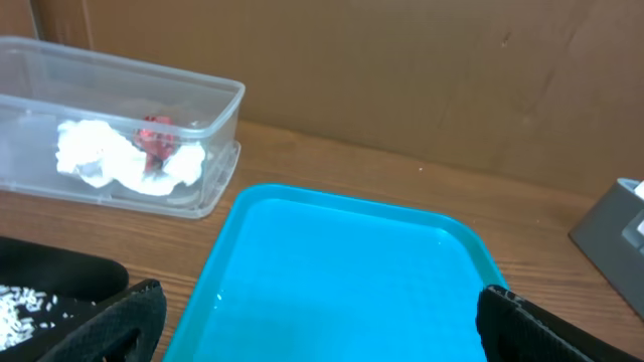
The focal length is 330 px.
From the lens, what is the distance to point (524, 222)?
1.645 ft

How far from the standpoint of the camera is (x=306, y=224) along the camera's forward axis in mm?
385

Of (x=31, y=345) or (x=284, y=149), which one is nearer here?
(x=31, y=345)

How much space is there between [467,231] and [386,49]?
314 mm

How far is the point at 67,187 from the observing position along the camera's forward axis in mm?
347

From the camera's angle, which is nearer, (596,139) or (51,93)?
(51,93)

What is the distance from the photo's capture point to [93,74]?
0.439 meters

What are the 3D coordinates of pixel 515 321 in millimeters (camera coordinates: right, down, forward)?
(46, 33, 78)

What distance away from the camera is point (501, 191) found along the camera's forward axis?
58.0cm

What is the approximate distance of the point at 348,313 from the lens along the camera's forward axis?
0.954 feet

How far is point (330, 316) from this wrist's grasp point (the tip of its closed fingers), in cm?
20.7

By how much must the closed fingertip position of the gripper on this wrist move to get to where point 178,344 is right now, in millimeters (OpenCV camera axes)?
(-101, 80, 132)

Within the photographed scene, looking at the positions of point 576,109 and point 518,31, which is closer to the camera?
point 518,31

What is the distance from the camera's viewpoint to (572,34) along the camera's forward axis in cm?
50.5

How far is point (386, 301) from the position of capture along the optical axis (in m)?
0.312

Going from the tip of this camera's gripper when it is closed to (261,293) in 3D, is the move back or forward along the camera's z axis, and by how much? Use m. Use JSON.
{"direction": "forward", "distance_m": 0.195}

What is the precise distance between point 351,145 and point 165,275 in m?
0.406

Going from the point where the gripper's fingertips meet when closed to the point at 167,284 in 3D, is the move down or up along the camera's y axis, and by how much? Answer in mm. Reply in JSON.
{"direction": "down", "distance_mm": 54}

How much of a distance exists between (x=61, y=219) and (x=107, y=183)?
0.053 metres

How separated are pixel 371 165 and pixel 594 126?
16.06 inches

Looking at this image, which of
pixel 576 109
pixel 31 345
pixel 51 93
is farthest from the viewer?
pixel 576 109

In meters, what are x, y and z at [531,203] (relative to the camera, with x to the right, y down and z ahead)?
(0.360, 0.036, 0.561)

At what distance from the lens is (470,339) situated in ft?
0.961

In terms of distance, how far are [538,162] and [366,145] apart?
1.083ft

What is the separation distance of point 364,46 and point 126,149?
38.5 centimetres

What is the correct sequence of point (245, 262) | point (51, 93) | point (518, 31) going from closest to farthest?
point (245, 262) → point (51, 93) → point (518, 31)

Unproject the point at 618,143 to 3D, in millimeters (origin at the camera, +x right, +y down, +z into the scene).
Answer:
(539, -72, 591)
